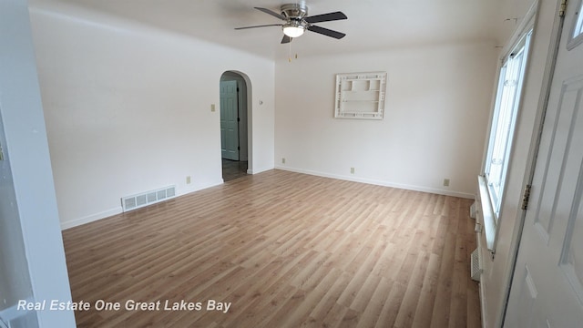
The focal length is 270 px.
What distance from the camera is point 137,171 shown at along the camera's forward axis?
12.2ft

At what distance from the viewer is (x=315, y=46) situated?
14.8ft

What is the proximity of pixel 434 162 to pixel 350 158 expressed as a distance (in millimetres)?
1462

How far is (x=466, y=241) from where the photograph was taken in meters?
2.88

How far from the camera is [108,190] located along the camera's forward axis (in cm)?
343

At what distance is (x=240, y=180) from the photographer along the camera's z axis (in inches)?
207

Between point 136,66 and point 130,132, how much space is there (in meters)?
0.84

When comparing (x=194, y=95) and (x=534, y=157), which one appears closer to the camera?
(x=534, y=157)

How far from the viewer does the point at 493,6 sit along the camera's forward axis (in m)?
2.68

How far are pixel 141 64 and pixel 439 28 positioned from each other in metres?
3.82

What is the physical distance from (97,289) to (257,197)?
2.43 m

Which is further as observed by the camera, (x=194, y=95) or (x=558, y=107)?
(x=194, y=95)

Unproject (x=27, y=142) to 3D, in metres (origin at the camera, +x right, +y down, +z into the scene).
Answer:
(-0.95, -0.08, 0.99)

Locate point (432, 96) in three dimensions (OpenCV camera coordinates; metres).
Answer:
(2.26, -1.09, 4.40)

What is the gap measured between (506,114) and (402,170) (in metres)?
2.18

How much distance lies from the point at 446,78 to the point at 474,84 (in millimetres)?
379

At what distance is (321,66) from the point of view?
210 inches

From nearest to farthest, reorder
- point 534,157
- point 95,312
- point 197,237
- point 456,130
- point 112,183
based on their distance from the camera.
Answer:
point 534,157 < point 95,312 < point 197,237 < point 112,183 < point 456,130

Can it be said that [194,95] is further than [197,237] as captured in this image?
Yes

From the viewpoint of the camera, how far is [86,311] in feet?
6.02

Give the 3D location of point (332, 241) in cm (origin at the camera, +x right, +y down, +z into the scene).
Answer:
(42, 81, 287)

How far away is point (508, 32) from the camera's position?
278 cm

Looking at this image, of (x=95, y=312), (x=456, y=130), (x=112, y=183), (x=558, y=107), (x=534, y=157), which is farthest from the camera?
(x=456, y=130)
